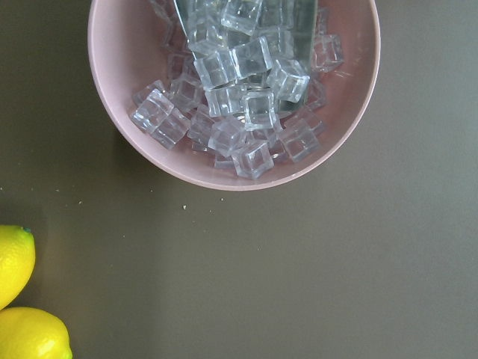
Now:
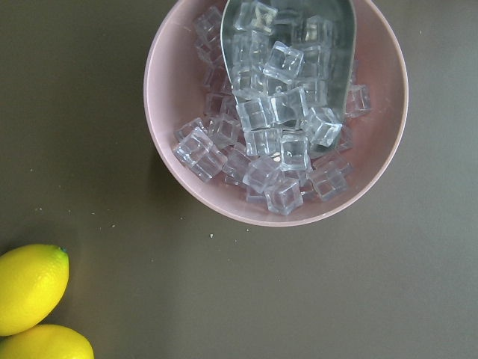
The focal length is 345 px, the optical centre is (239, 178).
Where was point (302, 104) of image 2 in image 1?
[264, 55]
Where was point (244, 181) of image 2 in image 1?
[210, 145]
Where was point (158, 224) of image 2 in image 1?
[127, 197]
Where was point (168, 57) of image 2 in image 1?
[116, 11]
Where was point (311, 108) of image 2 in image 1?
[275, 61]
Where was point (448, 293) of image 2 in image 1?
[432, 253]
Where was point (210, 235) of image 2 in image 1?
[184, 207]
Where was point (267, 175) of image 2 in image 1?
[231, 136]
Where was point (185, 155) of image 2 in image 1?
[145, 121]
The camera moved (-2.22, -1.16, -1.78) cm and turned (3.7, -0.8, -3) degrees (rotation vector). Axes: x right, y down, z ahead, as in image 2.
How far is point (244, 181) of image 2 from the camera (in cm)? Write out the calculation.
Match in image 1: (210, 145)
Lens distortion: small
Corrected for the turn = (210, 145) rotated by (-3.7, 0.8, 3) degrees = (216, 166)
Parallax in x = 216 - 244 = -28 px
Pixels from centre = 216 - 239 = -23 px
Depth = (focal length * move right - pixels from centre * move ahead) / parallax = (345 * (-2.22) - (-23) * (-1.78)) / (-28) = (-765.9 - 40.94) / (-28) = -806.84 / (-28) = 28.8 cm
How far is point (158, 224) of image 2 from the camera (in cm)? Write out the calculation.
Match in image 1: (127, 197)
Lens distortion: small
Corrected for the turn = (127, 197) rotated by (-3.7, 0.8, 3) degrees = (130, 214)
Parallax in x = 130 - 158 = -28 px
Pixels from centre = 130 - 239 = -109 px
Depth = (focal length * move right - pixels from centre * move ahead) / parallax = (345 * (-2.22) - (-109) * (-1.78)) / (-28) = (-765.9 - 194.02) / (-28) = -959.92 / (-28) = 34.3 cm
